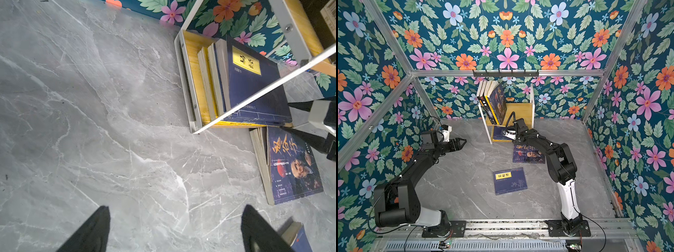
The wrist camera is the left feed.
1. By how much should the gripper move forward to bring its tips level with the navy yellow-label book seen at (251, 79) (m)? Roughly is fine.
0.26 m from the fingertips.
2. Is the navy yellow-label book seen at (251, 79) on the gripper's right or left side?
I'm going with right.
